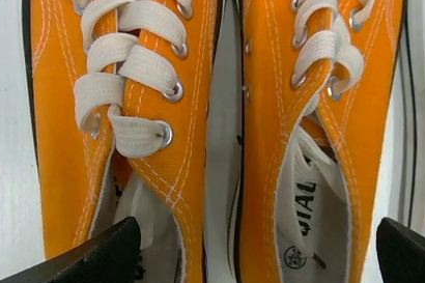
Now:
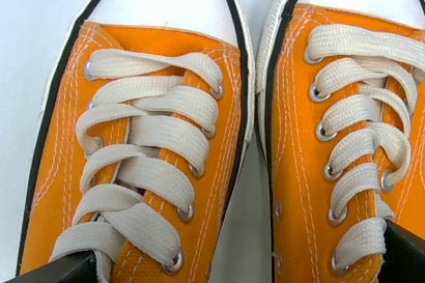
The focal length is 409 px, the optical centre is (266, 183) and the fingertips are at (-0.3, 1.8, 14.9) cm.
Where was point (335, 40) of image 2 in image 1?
out of view
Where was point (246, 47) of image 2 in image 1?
out of view
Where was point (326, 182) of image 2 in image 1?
[291, 14]
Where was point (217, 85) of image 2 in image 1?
out of view
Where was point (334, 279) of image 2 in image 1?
[293, 92]
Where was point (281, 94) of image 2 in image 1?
out of view
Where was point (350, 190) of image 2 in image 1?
[310, 12]
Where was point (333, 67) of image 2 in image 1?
out of view
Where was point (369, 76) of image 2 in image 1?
out of view
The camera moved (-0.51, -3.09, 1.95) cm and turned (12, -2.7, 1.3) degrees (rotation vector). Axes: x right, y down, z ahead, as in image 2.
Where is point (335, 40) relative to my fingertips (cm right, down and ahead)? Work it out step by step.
In image 1: out of view, so can't triangulate
Depth ≈ 15.2 cm
Right of the camera = (x - centre x) × depth / focal length = (335 - 266) × 15.2 / 409 = 2.6 cm
Down from the camera = (y - centre y) × depth / focal length = (40 - 183) × 15.2 / 409 = -5.3 cm
From the fingertips = (right, down, depth) - fingertips = (2.6, -5.3, 15.2) - (-0.3, 1.8, 14.9) = (2.9, -7.1, 0.3) cm
Is that point where the fingertips would close? no
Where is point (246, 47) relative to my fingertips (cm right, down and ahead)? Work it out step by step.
In image 1: out of view, so can't triangulate
Depth ≈ 17.4 cm
Right of the camera = (x - centre x) × depth / focal length = (246 - 266) × 17.4 / 409 = -0.9 cm
Down from the camera = (y - centre y) × depth / focal length = (47 - 183) × 17.4 / 409 = -5.8 cm
From the fingertips = (right, down, depth) - fingertips = (-0.9, -5.8, 17.4) - (-0.3, 1.8, 14.9) = (-0.6, -7.6, 2.5) cm
Is that point where the fingertips would close? no
